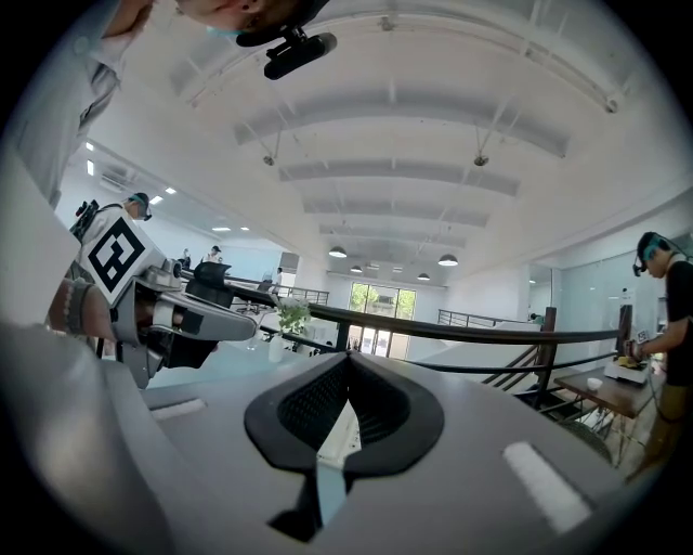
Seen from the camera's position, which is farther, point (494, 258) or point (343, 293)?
point (343, 293)

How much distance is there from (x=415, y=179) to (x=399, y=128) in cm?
126.0

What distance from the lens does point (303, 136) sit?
7.998 feet

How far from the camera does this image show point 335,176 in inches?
132.92

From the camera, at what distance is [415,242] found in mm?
5304

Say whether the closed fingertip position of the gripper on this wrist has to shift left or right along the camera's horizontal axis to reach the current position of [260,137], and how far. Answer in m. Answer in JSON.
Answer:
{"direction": "left", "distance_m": 1.578}

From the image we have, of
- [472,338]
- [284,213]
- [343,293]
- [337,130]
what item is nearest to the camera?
[472,338]

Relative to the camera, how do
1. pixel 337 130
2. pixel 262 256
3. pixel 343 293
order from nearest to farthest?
pixel 337 130 < pixel 262 256 < pixel 343 293

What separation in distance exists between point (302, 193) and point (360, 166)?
80.87 inches

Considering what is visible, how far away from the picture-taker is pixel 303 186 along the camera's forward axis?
162.55 inches

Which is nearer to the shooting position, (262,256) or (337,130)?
(337,130)

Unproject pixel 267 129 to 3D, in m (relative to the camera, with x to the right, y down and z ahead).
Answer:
(-1.399, -2.519, 2.128)

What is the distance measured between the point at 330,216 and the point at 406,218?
94.17 inches

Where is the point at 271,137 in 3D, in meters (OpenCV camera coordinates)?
(-1.383, -2.458, 2.269)

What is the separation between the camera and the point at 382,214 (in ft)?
14.921

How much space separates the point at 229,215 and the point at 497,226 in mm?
6652

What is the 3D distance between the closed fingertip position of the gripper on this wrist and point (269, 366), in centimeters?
67.5

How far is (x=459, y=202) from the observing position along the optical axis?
3426 millimetres

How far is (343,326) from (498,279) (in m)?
4.391

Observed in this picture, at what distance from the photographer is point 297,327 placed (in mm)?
715

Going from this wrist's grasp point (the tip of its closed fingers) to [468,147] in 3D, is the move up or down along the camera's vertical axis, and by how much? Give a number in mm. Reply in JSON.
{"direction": "up", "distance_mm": 2166}

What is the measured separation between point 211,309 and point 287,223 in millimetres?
5278

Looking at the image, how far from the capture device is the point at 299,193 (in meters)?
4.494

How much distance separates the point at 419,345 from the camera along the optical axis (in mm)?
6501

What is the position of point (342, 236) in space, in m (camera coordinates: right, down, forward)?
(-0.203, -1.399, 6.109)

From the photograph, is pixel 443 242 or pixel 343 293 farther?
pixel 343 293

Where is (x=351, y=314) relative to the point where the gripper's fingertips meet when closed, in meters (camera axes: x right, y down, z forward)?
(0.025, 0.170, 0.757)
